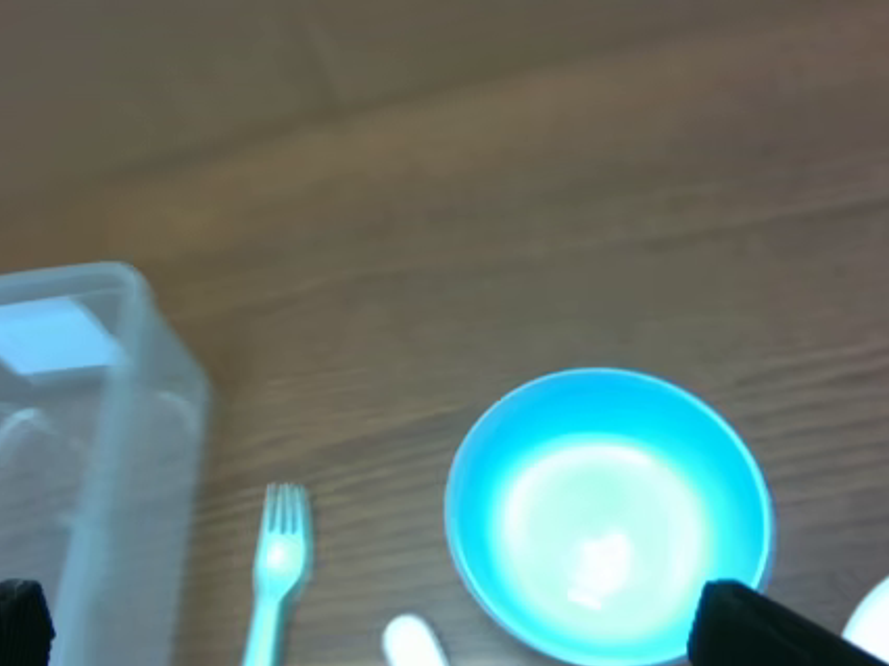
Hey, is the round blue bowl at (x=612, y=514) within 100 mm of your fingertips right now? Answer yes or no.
No
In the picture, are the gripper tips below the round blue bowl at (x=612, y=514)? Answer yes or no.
Yes
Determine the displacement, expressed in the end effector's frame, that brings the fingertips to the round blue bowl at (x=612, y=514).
Right by 112 mm / down by 113 mm / forward by 179 mm
